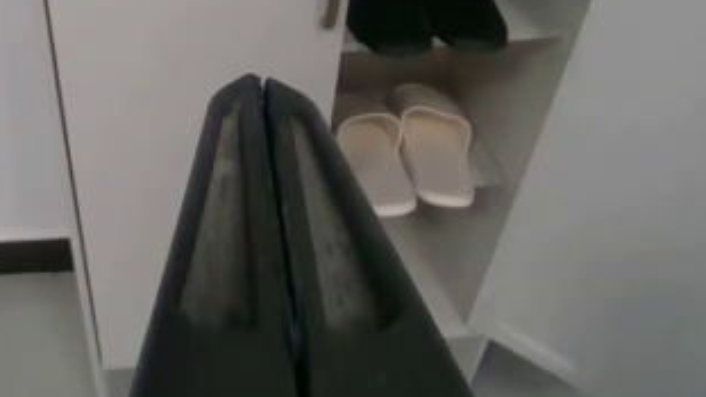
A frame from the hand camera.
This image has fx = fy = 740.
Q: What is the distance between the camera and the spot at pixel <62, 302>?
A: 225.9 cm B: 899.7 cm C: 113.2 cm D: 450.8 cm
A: C: 113.2 cm
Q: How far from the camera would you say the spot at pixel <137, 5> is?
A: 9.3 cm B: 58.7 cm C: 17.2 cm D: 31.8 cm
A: B: 58.7 cm
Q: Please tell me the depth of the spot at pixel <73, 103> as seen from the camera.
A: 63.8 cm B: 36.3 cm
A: A: 63.8 cm
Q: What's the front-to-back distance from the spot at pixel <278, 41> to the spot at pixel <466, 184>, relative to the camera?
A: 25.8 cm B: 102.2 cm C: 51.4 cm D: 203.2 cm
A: A: 25.8 cm
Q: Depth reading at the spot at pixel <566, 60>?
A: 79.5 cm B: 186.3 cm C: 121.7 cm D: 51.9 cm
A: A: 79.5 cm
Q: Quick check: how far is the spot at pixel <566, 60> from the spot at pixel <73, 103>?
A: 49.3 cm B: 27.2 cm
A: A: 49.3 cm
